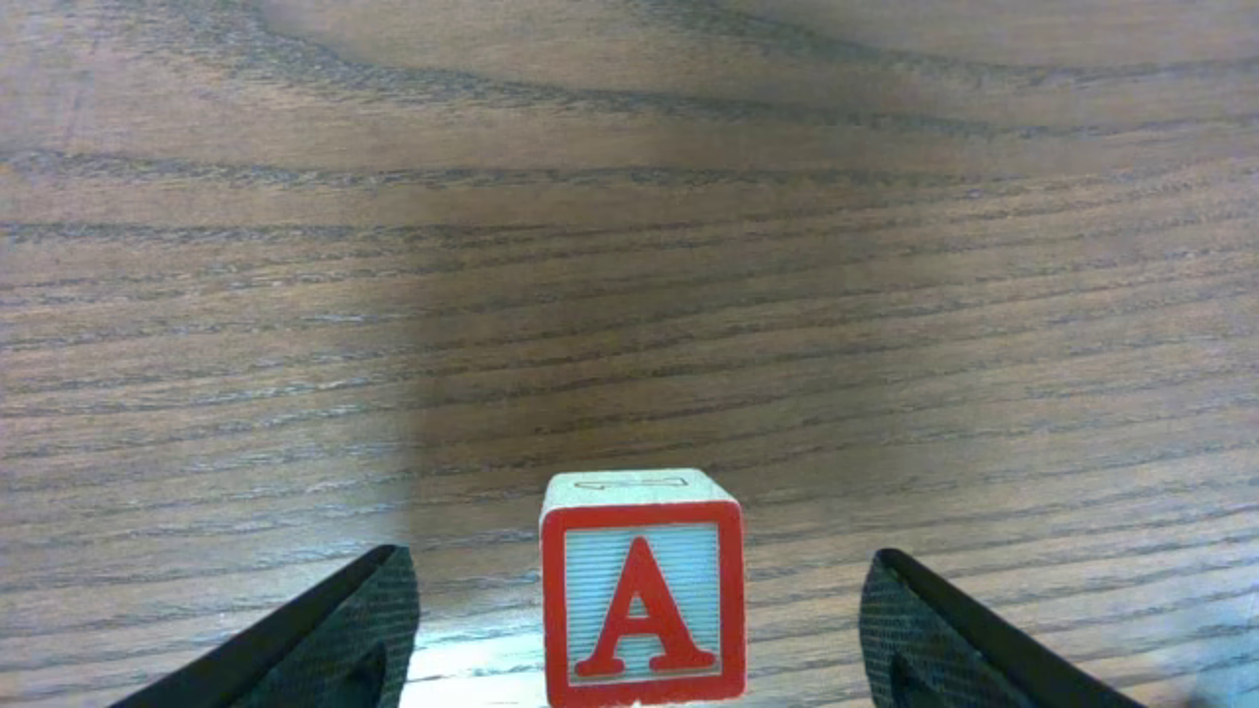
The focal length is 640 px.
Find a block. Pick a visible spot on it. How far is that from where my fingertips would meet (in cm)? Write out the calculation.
Where the fingertips would meet: pixel (628, 580), depth ≈ 9.5 cm
Block: pixel (640, 528), depth ≈ 9.1 cm
Forward = object depth − fingertip depth = 9.1 − 9.5 = -0.4 cm
Right of the fingertips ≈ 0.2 cm
Down from the fingertips ≈ -0.9 cm
Total distance = √(forward² + right² + down²) = √((-0.4)² + 0.2² + (-0.9)²) = 1.0 cm
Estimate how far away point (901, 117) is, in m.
0.13
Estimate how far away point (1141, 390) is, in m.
0.13
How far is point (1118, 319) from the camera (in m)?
0.13
